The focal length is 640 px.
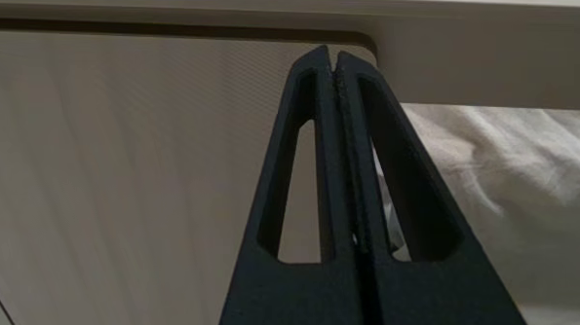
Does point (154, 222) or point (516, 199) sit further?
point (516, 199)

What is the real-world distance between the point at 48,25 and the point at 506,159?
54.0 centimetres

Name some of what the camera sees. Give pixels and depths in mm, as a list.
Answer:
- cabinet door [92, 208]: 620 mm

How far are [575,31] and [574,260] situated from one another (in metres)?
0.45

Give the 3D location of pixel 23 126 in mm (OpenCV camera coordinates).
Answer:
(-225, -31, 534)

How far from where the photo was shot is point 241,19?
45.3cm

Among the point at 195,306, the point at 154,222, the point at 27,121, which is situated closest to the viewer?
the point at 27,121

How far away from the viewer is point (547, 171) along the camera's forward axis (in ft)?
2.51

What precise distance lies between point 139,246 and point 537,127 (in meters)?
0.49

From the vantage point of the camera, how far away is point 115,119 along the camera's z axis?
521 mm

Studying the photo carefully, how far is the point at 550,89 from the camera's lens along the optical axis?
487mm

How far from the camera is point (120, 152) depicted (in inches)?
21.80

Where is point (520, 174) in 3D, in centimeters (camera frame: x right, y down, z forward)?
(27.3, 1.3, 76.5)

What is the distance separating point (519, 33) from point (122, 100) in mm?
305

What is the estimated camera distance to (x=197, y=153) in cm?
54.9

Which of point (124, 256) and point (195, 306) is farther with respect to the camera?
point (195, 306)

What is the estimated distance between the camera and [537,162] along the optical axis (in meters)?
0.77

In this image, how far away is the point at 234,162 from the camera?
0.56 meters
